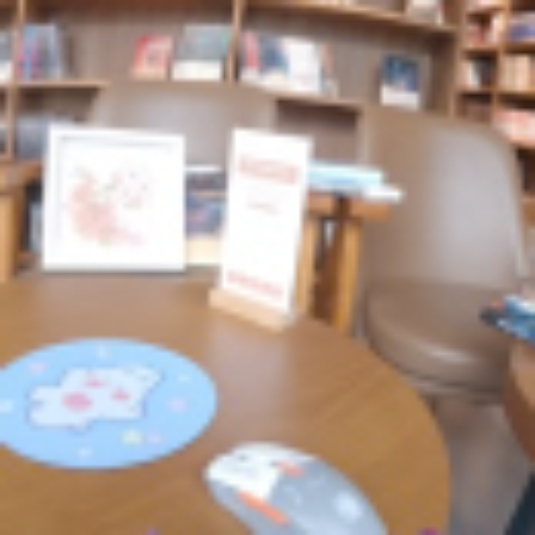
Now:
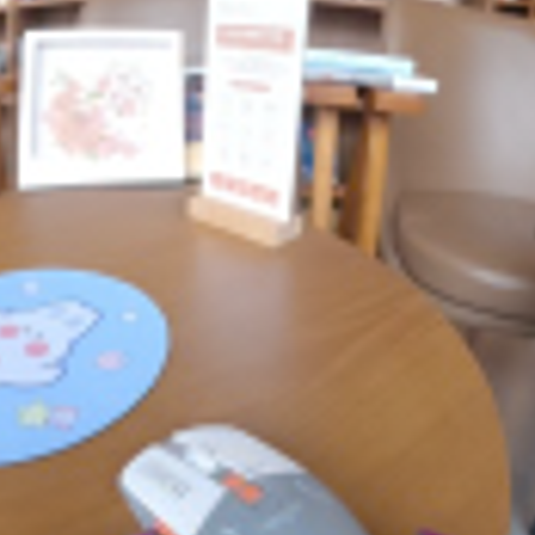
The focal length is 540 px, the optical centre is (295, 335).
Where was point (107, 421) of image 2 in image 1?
[186, 441]
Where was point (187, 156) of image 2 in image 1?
[187, 249]
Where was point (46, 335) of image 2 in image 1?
[125, 386]
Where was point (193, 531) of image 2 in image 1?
[266, 492]
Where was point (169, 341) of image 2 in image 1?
[216, 394]
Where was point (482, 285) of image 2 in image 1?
[436, 360]
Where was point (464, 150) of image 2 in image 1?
[424, 244]
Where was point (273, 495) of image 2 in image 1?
[310, 470]
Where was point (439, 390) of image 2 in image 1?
[402, 426]
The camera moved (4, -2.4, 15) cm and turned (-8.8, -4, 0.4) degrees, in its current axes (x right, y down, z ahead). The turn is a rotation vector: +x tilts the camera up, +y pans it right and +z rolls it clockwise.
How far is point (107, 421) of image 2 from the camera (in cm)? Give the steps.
In image 1: (186, 441)
Lens distortion: too large to triangulate
Estimated depth ≈ 25.9 cm
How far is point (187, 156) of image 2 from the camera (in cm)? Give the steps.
In image 1: (187, 249)
Lens distortion: too large to triangulate
Estimated depth ≈ 90.3 cm
